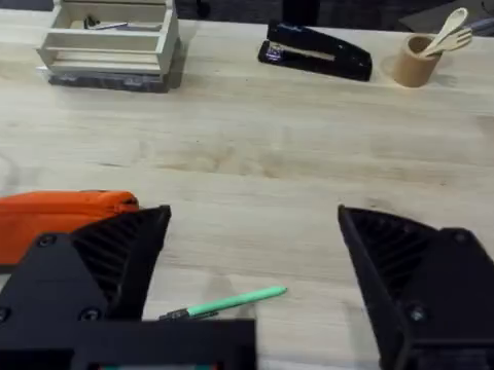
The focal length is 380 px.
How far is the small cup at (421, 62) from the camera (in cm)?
57.0
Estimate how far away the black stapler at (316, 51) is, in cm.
56.5
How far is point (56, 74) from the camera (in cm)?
58.4
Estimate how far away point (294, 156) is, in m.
0.535
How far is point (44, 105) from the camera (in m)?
0.588
